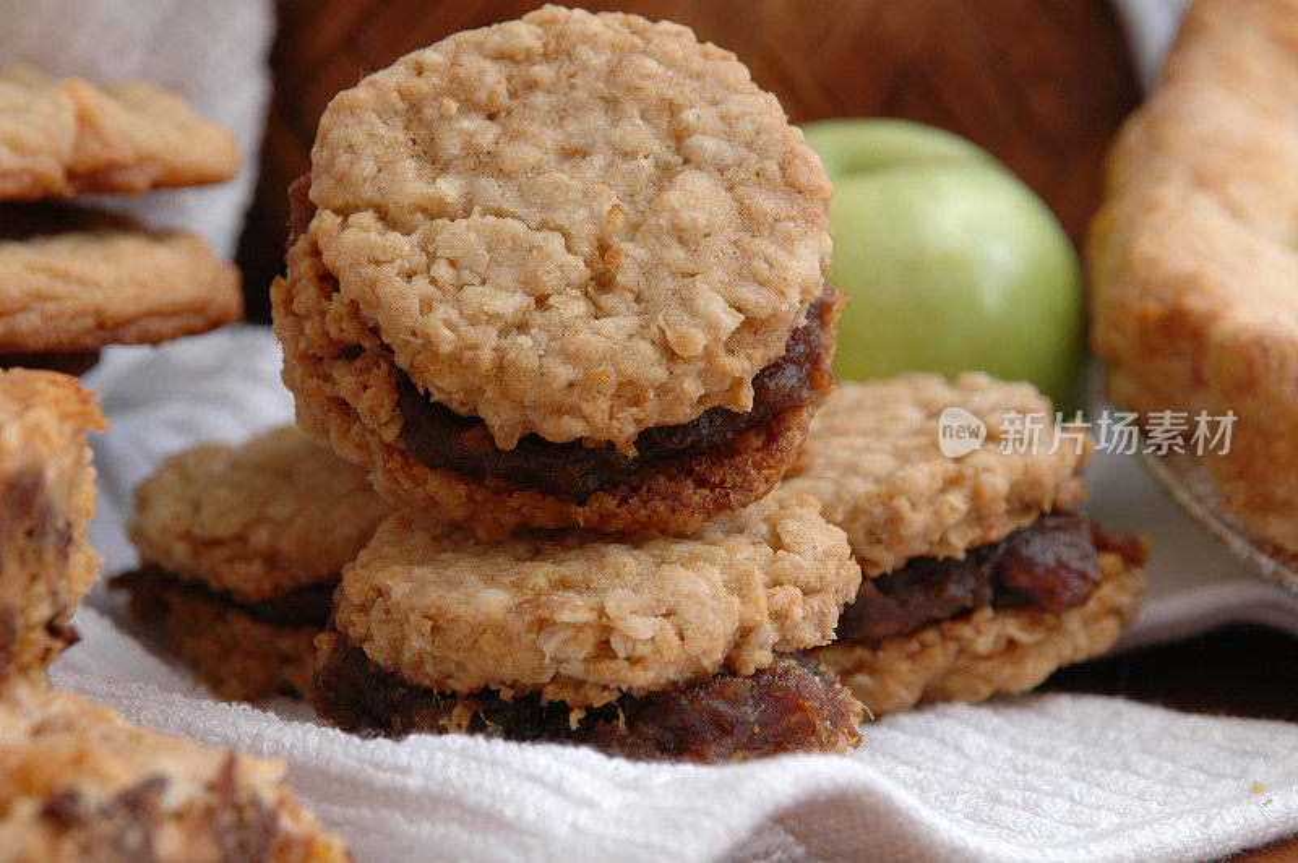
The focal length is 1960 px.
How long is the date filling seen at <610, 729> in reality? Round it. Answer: 0.07 m
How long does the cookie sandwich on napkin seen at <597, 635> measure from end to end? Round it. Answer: 0.06 m
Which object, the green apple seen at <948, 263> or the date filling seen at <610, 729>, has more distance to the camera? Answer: The green apple
